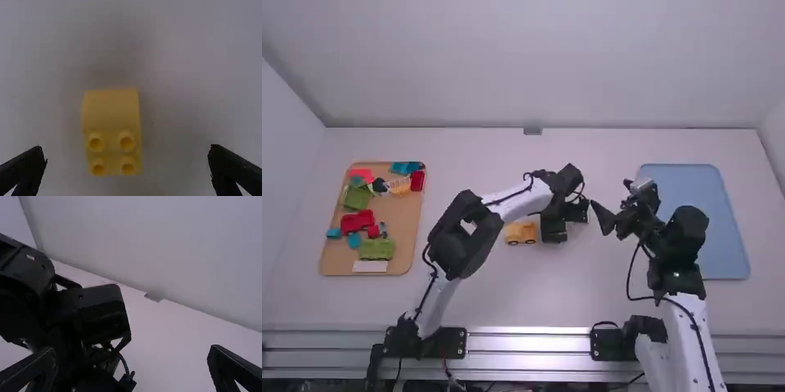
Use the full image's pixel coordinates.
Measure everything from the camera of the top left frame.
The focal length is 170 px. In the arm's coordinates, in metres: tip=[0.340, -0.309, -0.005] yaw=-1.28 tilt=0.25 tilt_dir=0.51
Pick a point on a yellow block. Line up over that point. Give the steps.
Yellow block: at (113, 133)
Where the gripper would land: (127, 154)
Gap right in the image ≈ -0.007 m
Gap up in the image ≈ 0.014 m
Image right, in the arm's axes = (cos(yaw), sin(yaw)) = (cos(-1.28), sin(-1.28)) = (0.287, -0.958)
Image up, in the arm's axes = (-sin(yaw), cos(yaw)) = (0.958, 0.287)
Move = gap right × image right + gap up × image up = -0.007 × (0.287, -0.958) + 0.014 × (0.958, 0.287) = (0.011, 0.011) m
New position = tip + move = (0.340, -0.309) + (0.011, 0.011) = (0.351, -0.298) m
Distance to move = √(0.011² + 0.011²) = 0.016 m
Lined up already (within 0.02 m)? 0.016 < 0.02, so yes
